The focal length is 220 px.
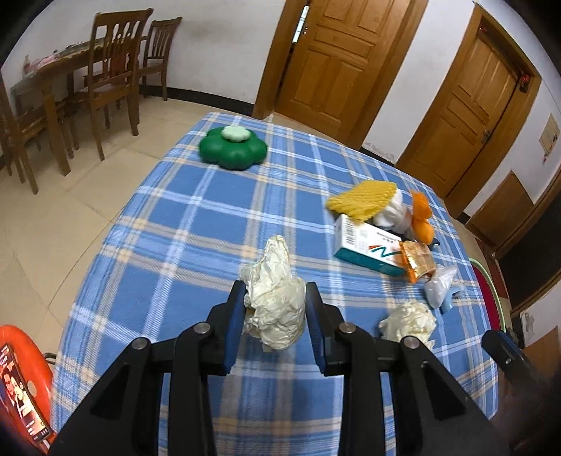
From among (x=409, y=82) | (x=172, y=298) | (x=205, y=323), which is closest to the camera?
(x=205, y=323)

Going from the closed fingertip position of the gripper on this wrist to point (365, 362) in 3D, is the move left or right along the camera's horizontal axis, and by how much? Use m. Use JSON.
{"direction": "right", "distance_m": 0.029}

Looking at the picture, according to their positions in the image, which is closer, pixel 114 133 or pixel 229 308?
pixel 229 308

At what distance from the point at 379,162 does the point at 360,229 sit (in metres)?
0.28

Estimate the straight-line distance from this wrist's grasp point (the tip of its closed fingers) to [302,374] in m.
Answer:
0.08

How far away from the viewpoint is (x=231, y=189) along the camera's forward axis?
244 mm

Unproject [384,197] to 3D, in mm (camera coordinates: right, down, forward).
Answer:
(126, -41, 230)

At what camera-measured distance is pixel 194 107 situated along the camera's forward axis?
166.3cm

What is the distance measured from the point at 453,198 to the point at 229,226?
2.50 metres

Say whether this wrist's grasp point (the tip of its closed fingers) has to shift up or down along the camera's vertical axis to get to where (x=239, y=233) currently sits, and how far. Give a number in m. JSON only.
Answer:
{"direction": "up", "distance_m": 0.034}

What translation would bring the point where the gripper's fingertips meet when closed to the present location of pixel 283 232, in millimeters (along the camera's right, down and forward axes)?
(6, -34, 93)

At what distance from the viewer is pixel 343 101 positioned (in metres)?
1.61

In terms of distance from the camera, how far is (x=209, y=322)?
0.269 feet

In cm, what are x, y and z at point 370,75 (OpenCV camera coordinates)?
(77.5, -130.9, 132.1)

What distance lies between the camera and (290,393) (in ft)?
0.41

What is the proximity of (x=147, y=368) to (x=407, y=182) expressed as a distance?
1.683ft

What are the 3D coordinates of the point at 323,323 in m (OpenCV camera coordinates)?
(0.019, 0.038, 0.082)

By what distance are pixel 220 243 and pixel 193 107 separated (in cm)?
202.3

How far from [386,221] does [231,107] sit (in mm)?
1925

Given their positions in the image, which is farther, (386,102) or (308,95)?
(308,95)

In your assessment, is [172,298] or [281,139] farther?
[281,139]

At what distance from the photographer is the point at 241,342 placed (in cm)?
14.5

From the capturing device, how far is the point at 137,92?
1053 mm

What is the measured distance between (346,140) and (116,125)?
2.06 metres

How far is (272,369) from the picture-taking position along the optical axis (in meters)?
0.14

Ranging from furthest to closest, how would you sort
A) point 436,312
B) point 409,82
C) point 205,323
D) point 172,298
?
point 409,82
point 436,312
point 172,298
point 205,323

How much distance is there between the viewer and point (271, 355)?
14.3 centimetres
